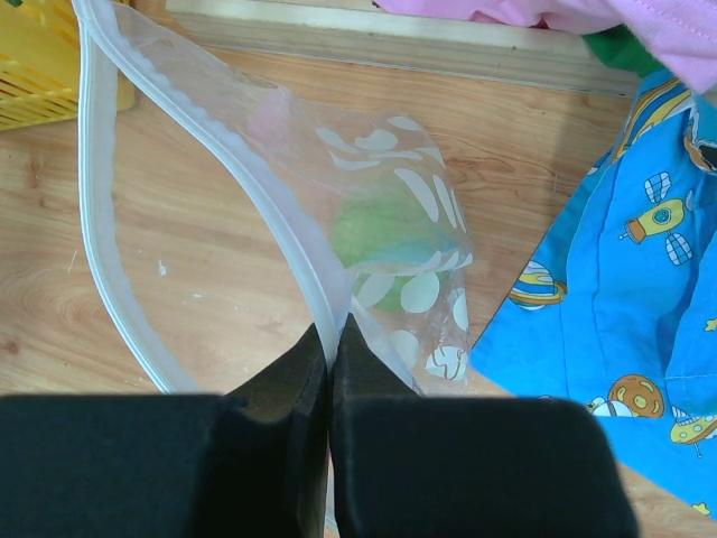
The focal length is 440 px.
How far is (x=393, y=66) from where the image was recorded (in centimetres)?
36.5

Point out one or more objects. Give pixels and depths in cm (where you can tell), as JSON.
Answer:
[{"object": "blue patterned cloth", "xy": [627, 270], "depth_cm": 29.9}, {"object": "clear dotted zip-top bag", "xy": [392, 191]}]

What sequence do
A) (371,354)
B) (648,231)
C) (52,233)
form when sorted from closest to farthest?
(371,354) → (648,231) → (52,233)

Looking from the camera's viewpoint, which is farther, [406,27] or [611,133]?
[611,133]

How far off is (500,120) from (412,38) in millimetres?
96

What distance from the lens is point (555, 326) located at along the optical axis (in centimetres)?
33.6

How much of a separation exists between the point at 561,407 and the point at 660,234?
31.9 centimetres

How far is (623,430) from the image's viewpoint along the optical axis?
0.324 metres

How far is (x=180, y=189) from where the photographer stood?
1.292 ft

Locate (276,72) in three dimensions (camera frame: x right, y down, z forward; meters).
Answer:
(-0.070, -0.171, 0.384)

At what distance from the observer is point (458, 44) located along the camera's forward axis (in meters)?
0.311

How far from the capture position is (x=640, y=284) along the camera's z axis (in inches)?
11.85

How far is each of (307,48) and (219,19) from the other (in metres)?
0.073

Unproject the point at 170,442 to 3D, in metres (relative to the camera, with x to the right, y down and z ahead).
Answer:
(-0.013, 0.013, 0.031)

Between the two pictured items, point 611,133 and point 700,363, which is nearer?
point 700,363

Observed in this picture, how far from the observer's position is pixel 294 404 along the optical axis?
7.4 cm

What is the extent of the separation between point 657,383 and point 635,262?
9.1 cm

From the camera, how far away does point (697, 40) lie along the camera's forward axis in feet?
0.424
